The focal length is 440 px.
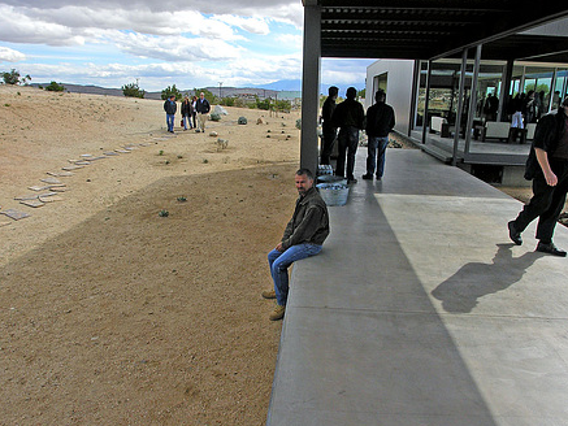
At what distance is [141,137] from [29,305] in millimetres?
13961

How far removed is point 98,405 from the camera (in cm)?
309

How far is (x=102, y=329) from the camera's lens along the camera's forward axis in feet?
13.5

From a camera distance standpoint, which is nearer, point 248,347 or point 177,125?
point 248,347

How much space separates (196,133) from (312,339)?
57.1 ft

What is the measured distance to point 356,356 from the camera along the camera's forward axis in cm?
263

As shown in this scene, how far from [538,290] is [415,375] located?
180 cm

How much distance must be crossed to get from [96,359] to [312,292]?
191cm

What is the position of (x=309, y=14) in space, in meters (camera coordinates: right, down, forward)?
(0.39, -3.04, 6.85)

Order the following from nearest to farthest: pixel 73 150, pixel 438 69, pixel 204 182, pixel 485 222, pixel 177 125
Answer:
1. pixel 485 222
2. pixel 204 182
3. pixel 73 150
4. pixel 438 69
5. pixel 177 125

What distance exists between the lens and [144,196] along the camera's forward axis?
904cm

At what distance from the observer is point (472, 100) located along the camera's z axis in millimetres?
9867

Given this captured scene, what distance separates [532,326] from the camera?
3037 millimetres

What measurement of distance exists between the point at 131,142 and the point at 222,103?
2114 cm

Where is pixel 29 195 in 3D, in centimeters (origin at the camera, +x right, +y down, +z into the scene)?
(-524, -36, 893)

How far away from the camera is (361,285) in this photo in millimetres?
3625

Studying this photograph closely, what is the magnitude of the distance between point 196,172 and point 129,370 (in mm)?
8435

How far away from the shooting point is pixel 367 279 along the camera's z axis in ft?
12.3

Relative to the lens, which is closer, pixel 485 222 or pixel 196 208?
pixel 485 222

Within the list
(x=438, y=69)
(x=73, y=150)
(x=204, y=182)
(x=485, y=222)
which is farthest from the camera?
(x=438, y=69)

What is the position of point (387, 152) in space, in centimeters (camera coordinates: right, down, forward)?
(286, -166, 1225)

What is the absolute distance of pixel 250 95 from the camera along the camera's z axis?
54649 mm

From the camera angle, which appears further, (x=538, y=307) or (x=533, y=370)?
(x=538, y=307)
